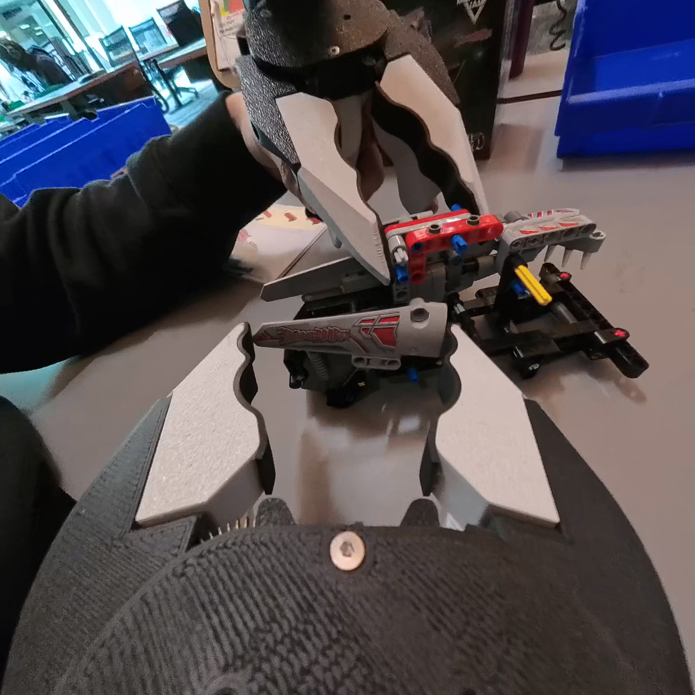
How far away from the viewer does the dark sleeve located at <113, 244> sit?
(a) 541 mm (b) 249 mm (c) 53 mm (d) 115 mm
(b) 249 mm
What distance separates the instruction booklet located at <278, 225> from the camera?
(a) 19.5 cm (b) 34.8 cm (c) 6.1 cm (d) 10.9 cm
(b) 34.8 cm
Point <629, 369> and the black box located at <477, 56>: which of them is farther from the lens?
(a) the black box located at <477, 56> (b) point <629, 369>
(a) the black box located at <477, 56>
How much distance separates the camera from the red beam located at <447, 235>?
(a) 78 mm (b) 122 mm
(b) 122 mm
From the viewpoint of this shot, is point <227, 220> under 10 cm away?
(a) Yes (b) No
(b) No
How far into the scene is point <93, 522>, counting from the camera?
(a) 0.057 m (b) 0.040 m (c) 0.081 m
(a) 0.057 m
